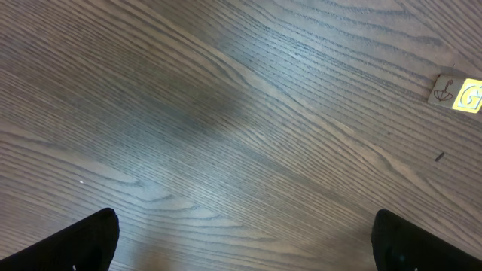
In this picture, the yellow block is left of the gripper or right?
Right

